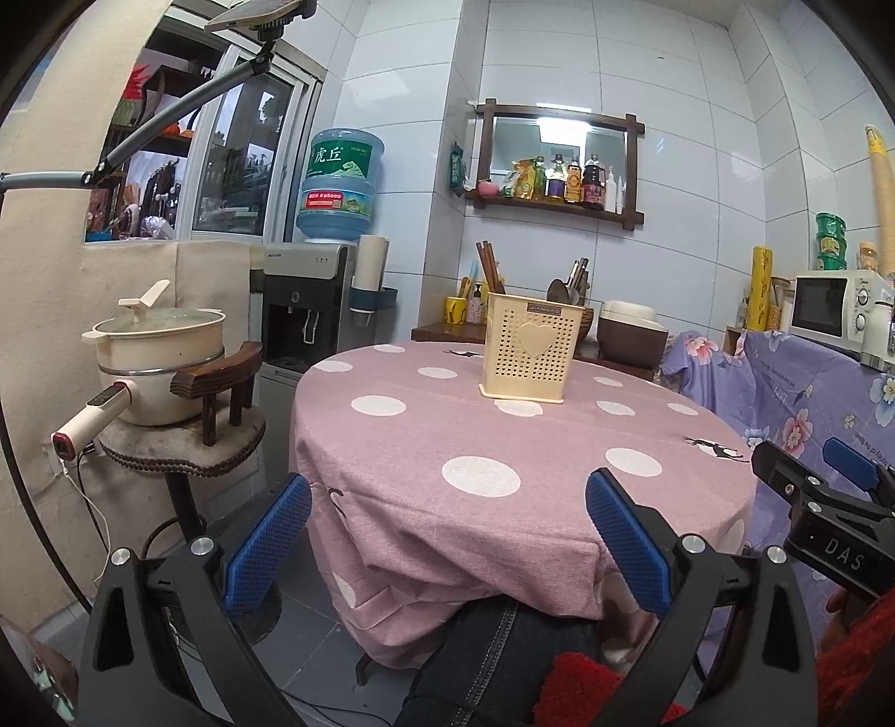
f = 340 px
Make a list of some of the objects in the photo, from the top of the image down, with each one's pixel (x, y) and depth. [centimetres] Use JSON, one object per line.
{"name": "wooden framed mirror", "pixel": [510, 133], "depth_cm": 127.8}
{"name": "blue water bottle", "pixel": [339, 188], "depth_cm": 92.0}
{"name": "wooden chopsticks", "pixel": [484, 249], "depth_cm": 52.5}
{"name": "paper towel roll", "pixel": [372, 250], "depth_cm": 94.2}
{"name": "yellow cup", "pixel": [455, 307], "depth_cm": 135.3}
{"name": "black water dispenser", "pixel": [309, 316], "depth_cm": 100.2}
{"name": "cream plastic basket", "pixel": [530, 343], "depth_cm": 49.2}

